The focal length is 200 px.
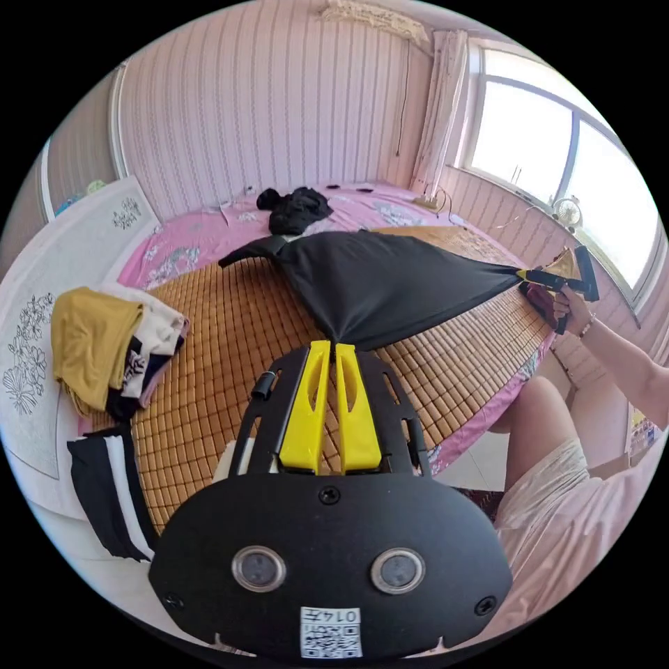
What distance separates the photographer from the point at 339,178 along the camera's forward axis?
153.1 cm

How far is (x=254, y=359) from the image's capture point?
0.425 meters

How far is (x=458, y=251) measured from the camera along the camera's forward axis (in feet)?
2.633

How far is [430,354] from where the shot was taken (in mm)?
452

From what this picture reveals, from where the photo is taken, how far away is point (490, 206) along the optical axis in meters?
1.224

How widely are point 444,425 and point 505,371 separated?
0.900 ft

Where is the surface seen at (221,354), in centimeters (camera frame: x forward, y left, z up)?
(43.0, 28.1, -3.2)

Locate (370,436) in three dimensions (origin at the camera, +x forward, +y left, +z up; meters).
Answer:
(0.068, -0.013, -0.036)

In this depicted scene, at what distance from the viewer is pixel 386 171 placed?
1.595 meters

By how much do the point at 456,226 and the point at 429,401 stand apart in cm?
128.1

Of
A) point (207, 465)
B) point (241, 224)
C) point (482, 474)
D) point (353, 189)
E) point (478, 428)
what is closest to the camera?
point (207, 465)

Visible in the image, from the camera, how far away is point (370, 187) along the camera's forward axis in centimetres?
141.5

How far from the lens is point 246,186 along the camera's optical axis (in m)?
1.270

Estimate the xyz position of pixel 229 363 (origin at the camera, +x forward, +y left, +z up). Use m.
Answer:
(0.418, 0.253, -0.052)

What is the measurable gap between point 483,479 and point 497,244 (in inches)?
56.43

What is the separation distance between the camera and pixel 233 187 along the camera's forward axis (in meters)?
1.226

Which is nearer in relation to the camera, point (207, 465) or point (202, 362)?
point (207, 465)

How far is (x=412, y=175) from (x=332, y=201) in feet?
4.699

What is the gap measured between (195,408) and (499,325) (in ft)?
2.954

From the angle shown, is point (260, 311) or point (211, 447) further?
point (260, 311)

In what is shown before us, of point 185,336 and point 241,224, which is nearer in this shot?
point 185,336

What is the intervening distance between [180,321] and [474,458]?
4.336ft

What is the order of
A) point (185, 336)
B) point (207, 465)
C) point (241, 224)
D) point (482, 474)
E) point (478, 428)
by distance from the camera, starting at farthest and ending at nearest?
point (241, 224), point (482, 474), point (185, 336), point (478, 428), point (207, 465)
